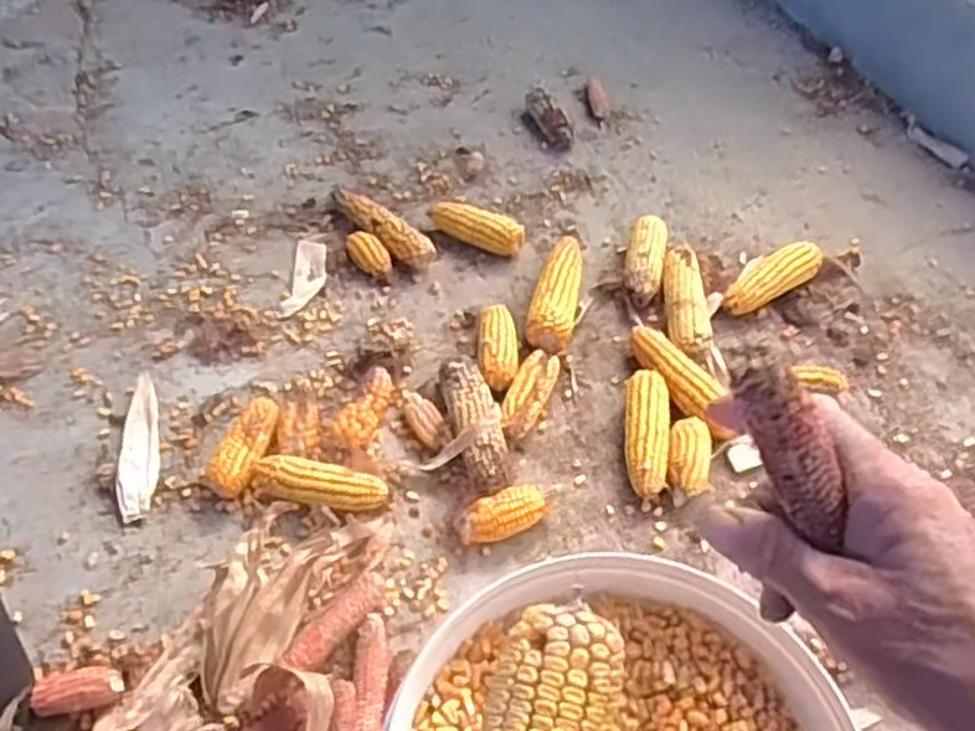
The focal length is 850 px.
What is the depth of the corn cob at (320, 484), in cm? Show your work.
Edge pixels: (252, 471), (390, 500)
Real size ≈ 13.8 cm
Apparent size = √((390 − 252)² + (500 − 471)²) = 141 px
Depth = focal length × real size / apparent size = 850 × 13.8 / 141 = 83.2 cm
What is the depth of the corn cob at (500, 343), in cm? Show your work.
Edge pixels: (498, 303), (498, 393)
Real size ≈ 10.2 cm
Apparent size = 393 − 303 = 90 px
Depth = focal length × real size / apparent size = 850 × 10.2 / 90 = 96.3 cm
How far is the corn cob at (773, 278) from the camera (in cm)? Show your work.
Edge pixels: (722, 305), (821, 249)
Real size ≈ 13.8 cm
Apparent size = √((821 − 722)² + (305 − 249)²) = 114 px
Depth = focal length × real size / apparent size = 850 × 13.8 / 114 = 102.9 cm
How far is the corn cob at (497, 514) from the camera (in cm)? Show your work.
Edge pixels: (457, 532), (546, 498)
Real size ≈ 9.0 cm
Apparent size = √((546 − 457)² + (532 − 498)²) = 95 px
Depth = focal length × real size / apparent size = 850 × 9.0 / 95 = 80.5 cm
